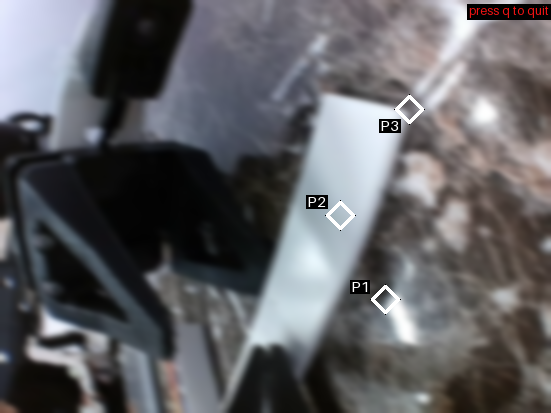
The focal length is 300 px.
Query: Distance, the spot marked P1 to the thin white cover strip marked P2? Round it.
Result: roughly 1 inch
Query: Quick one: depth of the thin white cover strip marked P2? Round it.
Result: That's 3 inches.
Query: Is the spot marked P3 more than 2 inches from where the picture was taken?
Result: yes
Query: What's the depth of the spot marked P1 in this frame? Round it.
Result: Its depth is about 3 inches.
